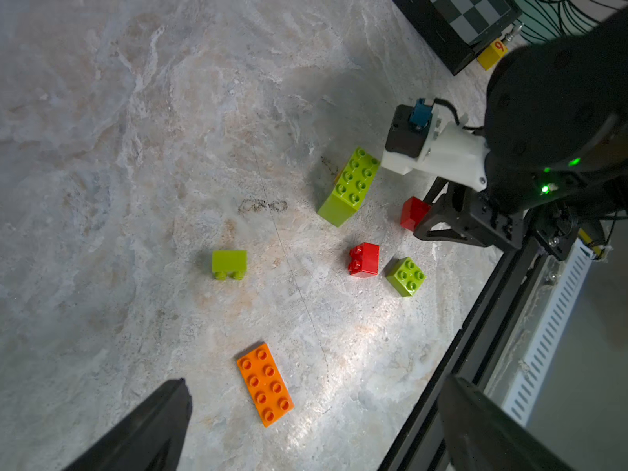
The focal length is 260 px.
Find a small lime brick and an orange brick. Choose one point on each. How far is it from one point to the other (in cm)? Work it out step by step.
Small lime brick: pixel (406, 277), depth ≈ 31.0 cm
Orange brick: pixel (256, 365), depth ≈ 25.7 cm
Offset across the image ≈ 17.9 cm
Depth offset = 31.0 - 25.7 = 5.3 cm
Total distance = sqrt(offset across the image^2 + depth offset^2) = sqrt(17.9^2 + 5.3^2) = 18.7 cm
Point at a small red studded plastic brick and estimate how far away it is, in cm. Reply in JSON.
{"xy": [364, 256], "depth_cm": 29.1}
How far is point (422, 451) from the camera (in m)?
0.29
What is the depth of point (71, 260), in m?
0.24
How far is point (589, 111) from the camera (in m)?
0.13
